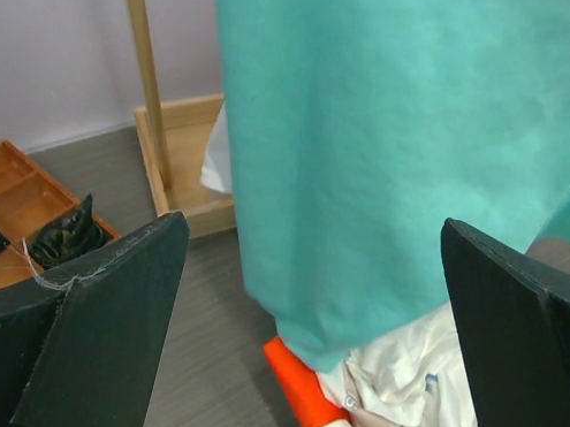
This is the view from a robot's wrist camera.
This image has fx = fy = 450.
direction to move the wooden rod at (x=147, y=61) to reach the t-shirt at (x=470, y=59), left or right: right
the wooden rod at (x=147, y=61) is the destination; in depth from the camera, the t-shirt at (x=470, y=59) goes farther
